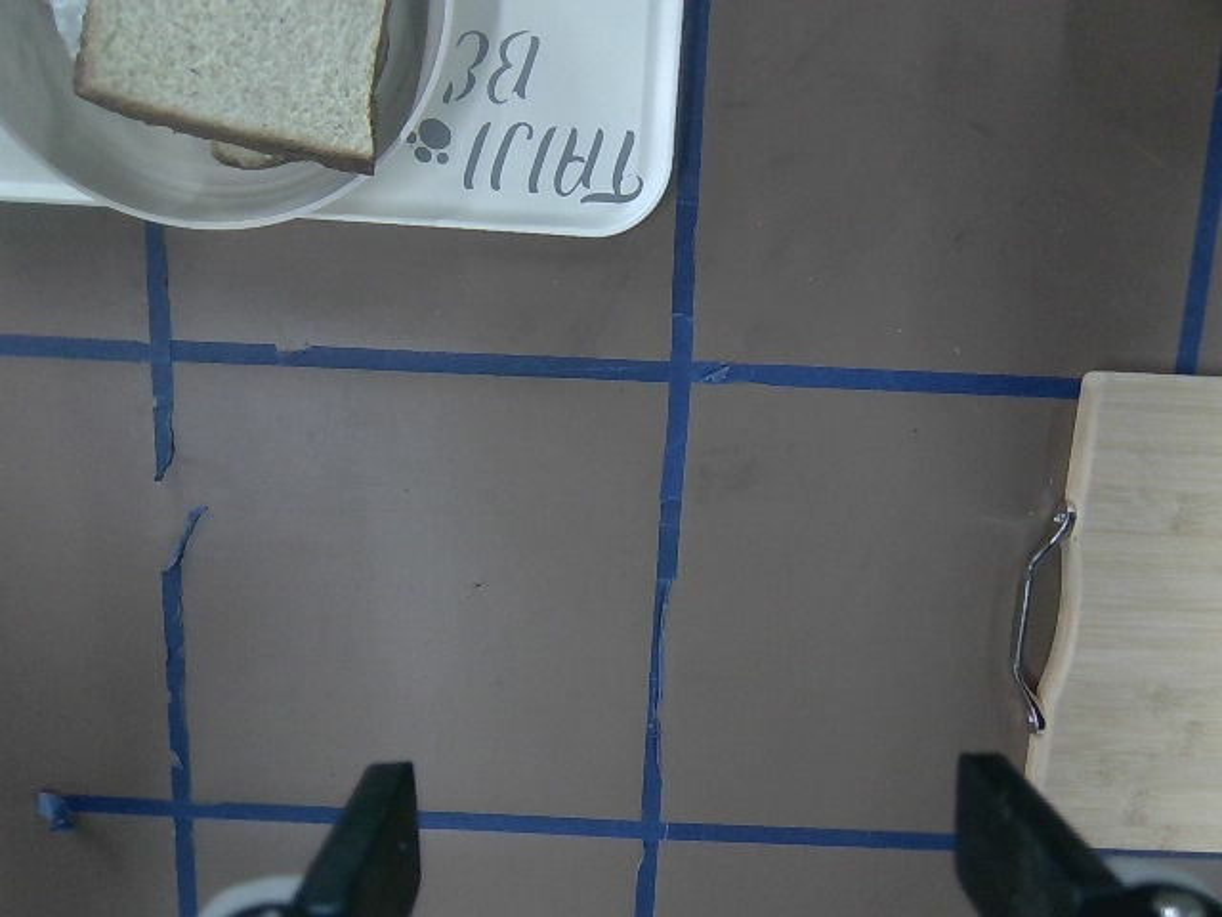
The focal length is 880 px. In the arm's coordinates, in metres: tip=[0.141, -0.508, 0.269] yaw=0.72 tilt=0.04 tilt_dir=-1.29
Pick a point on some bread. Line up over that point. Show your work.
Bread: pixel (256, 75)
Where the gripper would land: (650, 508)
Offset right in the picture ≈ -0.143 m
Offset up in the picture ≈ 0.177 m
Picture right, in the arm's axes = (cos(yaw), sin(yaw)) = (cos(0.72), sin(0.72)) = (0.752, 0.659)
Picture up, in the arm's axes = (-sin(yaw), cos(yaw)) = (-0.659, 0.752)
Move = offset right × picture right + offset up × picture up = -0.143 × (0.752, 0.659) + 0.177 × (-0.659, 0.752) = (-0.224, 0.039) m
New position = tip + move = (0.141, -0.508) + (-0.224, 0.039) = (-0.083, -0.469) m
Length of the move = √((-0.224)² + 0.039²) = 0.227 m
Lined up already (within 0.02 m)? 0.227 ≥ 0.02, so no
